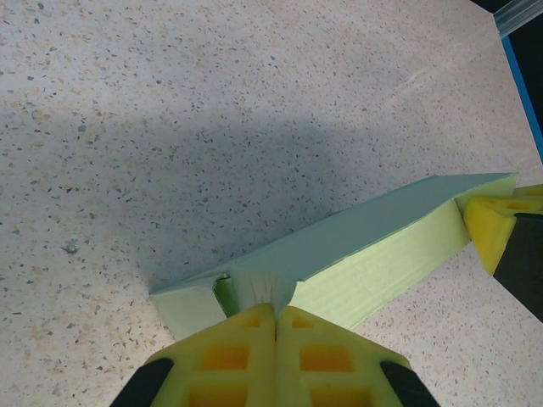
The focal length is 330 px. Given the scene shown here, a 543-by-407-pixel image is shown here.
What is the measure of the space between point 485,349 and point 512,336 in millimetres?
57

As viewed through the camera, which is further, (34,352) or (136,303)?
(136,303)

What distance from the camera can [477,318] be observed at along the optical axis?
0.33 meters

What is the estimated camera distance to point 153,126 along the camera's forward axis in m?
0.22

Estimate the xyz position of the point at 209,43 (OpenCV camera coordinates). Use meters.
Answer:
(-0.050, -0.127, 0.262)

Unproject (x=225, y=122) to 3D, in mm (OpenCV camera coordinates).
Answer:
(-35, -61, 249)

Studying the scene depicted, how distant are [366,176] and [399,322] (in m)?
0.13

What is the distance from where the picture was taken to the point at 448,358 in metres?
0.30

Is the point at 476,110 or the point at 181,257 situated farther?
the point at 476,110

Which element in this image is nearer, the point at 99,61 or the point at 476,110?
the point at 99,61

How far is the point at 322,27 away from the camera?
0.34 meters

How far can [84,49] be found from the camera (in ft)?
0.69

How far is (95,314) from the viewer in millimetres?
175

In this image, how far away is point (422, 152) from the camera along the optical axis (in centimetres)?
36.8

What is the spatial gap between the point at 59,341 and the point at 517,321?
439 mm

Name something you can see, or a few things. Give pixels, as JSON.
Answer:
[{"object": "box", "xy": [365, 254]}]

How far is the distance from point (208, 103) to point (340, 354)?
216mm

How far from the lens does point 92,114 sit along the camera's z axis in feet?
0.67
